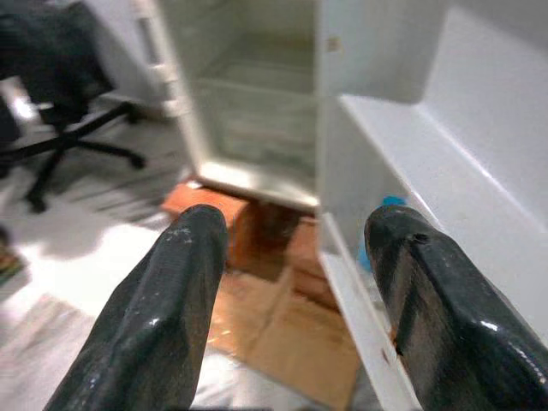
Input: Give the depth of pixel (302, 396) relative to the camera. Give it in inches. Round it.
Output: 29 in
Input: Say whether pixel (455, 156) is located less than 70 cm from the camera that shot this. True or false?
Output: true
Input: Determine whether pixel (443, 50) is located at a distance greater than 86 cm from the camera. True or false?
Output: false
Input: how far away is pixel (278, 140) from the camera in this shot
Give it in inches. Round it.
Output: 32 in
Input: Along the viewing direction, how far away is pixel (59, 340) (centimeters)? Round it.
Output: 86 cm
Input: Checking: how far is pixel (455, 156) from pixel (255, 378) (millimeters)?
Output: 654 mm
